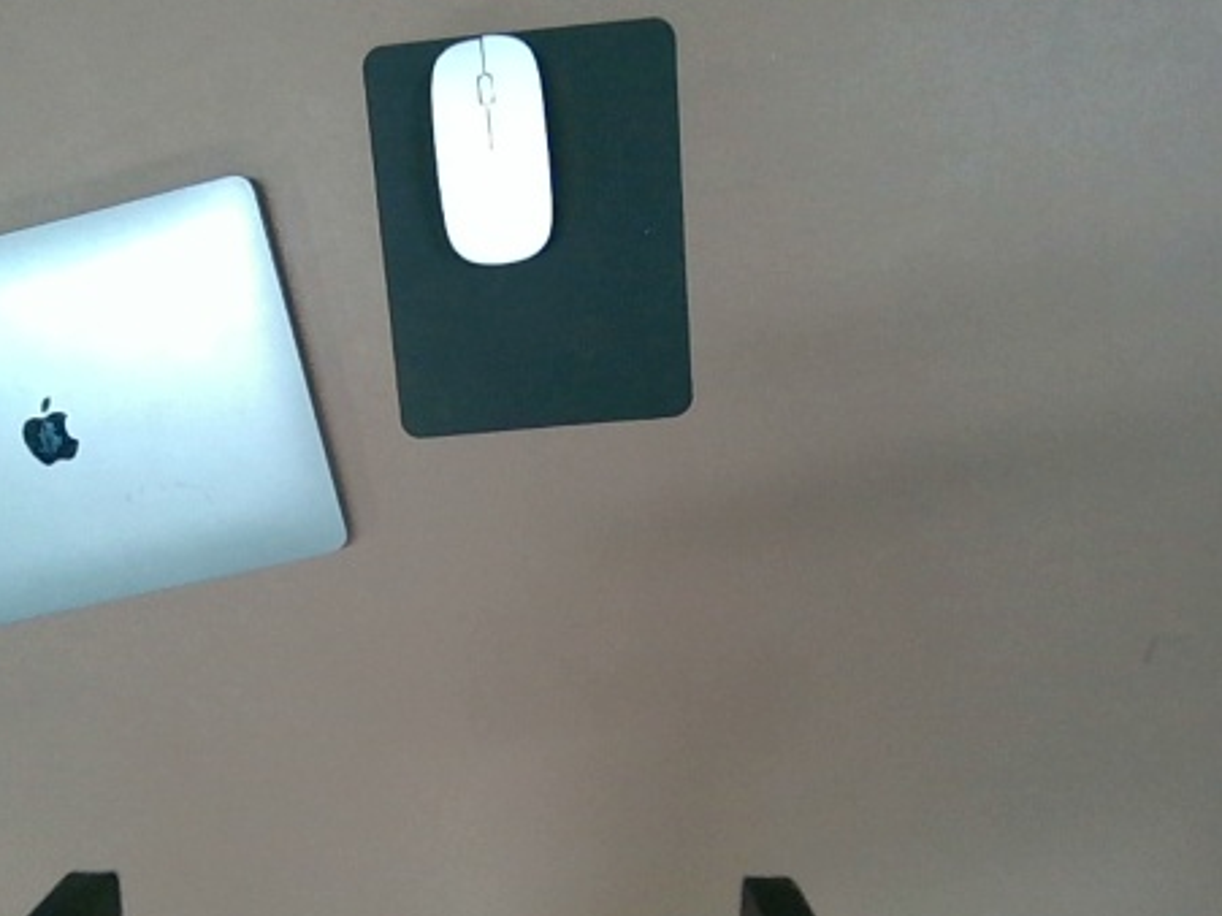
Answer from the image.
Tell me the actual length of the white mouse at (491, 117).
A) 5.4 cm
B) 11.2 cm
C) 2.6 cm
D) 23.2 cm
B) 11.2 cm
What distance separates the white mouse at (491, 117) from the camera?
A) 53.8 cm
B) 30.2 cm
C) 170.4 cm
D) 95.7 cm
A) 53.8 cm
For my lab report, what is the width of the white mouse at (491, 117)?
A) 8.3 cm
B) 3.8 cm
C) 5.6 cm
C) 5.6 cm
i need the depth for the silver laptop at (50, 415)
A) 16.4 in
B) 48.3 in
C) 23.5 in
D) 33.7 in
C) 23.5 in
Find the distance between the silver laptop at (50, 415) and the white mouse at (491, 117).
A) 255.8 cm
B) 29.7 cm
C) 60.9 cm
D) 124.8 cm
B) 29.7 cm
